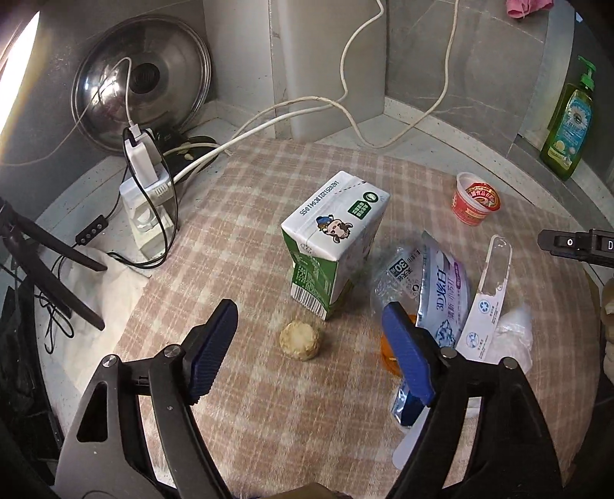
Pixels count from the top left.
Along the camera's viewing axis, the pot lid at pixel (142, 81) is 11 inches out.
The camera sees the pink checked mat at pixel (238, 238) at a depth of 10 inches.
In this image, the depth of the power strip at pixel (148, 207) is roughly 9 inches.
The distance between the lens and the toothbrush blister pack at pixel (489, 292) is 6 inches.
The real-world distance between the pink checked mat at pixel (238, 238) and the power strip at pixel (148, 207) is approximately 5 inches.
